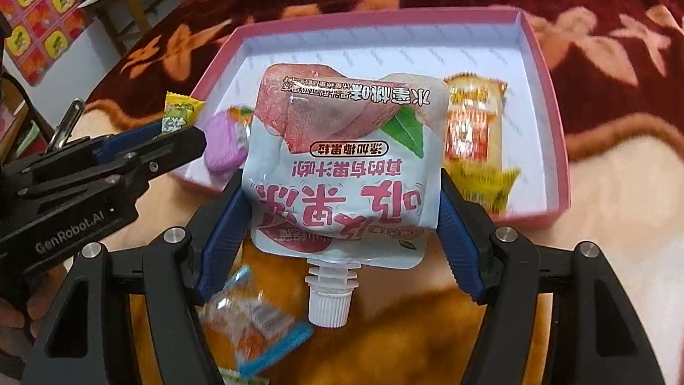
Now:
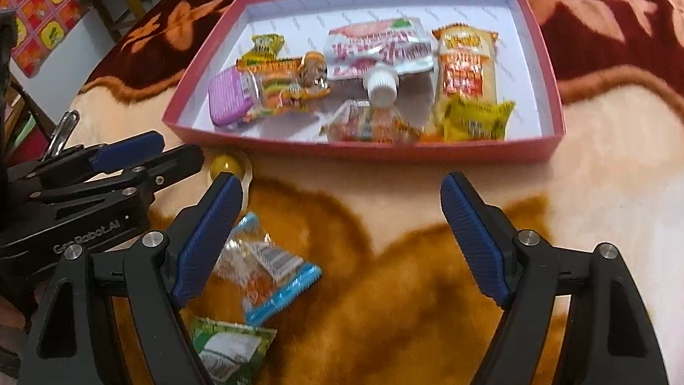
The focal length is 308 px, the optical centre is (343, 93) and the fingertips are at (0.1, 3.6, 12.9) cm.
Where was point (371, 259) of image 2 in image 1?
[362, 321]
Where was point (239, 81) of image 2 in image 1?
[234, 128]
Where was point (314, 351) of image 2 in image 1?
out of view
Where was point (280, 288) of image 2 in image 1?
[271, 345]
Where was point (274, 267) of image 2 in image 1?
[266, 325]
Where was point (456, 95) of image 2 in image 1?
[459, 161]
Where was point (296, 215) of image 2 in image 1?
[289, 273]
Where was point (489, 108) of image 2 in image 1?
[492, 178]
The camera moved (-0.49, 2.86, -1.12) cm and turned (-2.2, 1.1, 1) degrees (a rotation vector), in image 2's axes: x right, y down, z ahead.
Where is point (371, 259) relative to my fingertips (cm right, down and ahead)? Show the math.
Match in image 1: (362, 321)
Lens distortion: too large to triangulate
Depth by eye ≈ 15.0 cm
Right of the camera ≈ 1.5 cm
Down from the camera ≈ 9.0 cm
Offset = (right, down, depth) - fingertips = (1.5, 9.0, 15.0) - (0.1, 3.6, 12.9) = (1.4, 5.4, 2.1) cm
Between the fingers? no
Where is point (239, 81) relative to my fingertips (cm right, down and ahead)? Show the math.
Match in image 1: (234, 128)
Lens distortion: small
Without the rotation = (234, 128) rotated by (2.2, -1.1, -1) degrees = (228, 118)
Disparity in y = 118 - 81 = 37 px
Pixels from centre = 118 - 93 = 25 px
Depth = (focal length · move down - pixels from centre · move ahead) / disparity = (308 · 2.86 - 25 · (-1.12)) / 37 = (880.88 - (-28)) / 37 = 908.88 / 37 = 24.6 cm
Right of the camera ≈ -8.6 cm
Down from the camera ≈ -1.0 cm
Offset = (right, down, depth) - fingertips = (-8.6, -1.0, 24.6) - (0.1, 3.6, 12.9) = (-8.7, -4.6, 11.7) cm
Between the fingers? no
